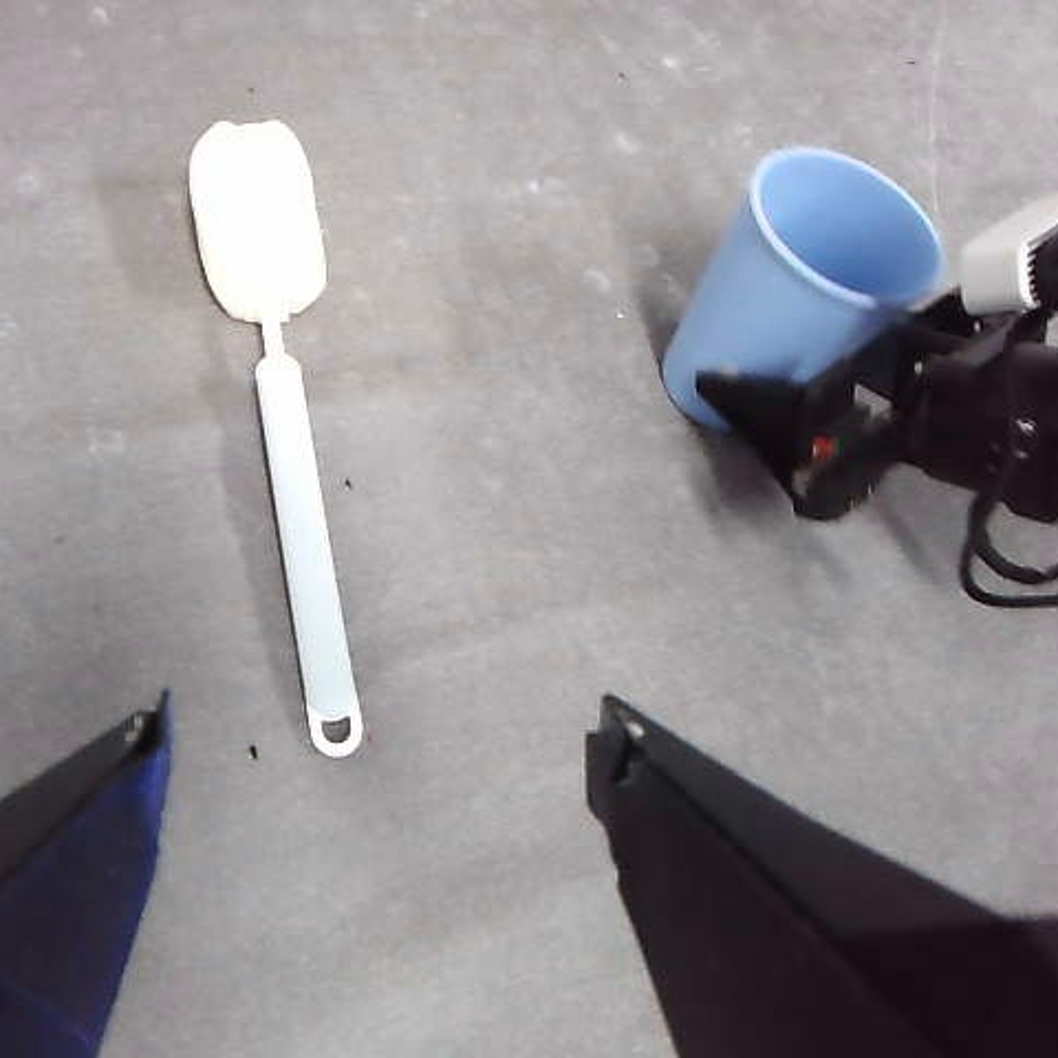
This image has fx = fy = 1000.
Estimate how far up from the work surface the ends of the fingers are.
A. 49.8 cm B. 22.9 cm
B
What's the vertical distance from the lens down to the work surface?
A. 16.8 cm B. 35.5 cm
B
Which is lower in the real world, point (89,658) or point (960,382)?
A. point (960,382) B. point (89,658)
B
